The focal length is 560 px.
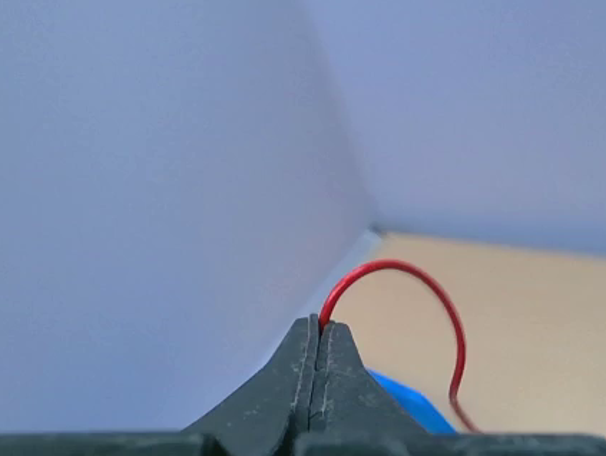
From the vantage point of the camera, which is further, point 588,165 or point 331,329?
point 588,165

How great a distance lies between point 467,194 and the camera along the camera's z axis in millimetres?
912

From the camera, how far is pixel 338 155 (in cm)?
93.9

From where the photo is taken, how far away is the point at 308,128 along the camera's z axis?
880 millimetres

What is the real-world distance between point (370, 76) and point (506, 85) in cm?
22.5

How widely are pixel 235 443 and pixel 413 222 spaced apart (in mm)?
989

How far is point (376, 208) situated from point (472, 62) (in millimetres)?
335

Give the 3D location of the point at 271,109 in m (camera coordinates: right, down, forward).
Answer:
(-0.043, -0.167, 0.819)

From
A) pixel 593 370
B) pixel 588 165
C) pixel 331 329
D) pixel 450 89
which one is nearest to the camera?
pixel 331 329

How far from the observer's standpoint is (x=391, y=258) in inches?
40.66

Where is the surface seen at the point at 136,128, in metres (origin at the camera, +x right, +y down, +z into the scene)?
(-0.191, -0.114, 0.673)

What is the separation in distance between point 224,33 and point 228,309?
0.368 metres

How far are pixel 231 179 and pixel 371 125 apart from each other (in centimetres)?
29.9

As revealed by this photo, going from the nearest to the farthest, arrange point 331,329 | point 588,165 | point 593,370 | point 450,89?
point 331,329, point 593,370, point 588,165, point 450,89

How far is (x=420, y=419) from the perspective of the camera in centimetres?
58.6

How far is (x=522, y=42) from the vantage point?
2.341ft

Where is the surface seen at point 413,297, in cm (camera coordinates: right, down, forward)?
(18.5, 11.6, 92.4)

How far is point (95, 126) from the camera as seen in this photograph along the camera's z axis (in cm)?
63.8

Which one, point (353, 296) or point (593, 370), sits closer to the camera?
point (593, 370)

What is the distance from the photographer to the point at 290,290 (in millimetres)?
889

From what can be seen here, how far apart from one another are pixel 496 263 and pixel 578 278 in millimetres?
137

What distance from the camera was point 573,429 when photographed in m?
0.621

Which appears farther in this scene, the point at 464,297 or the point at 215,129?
the point at 464,297
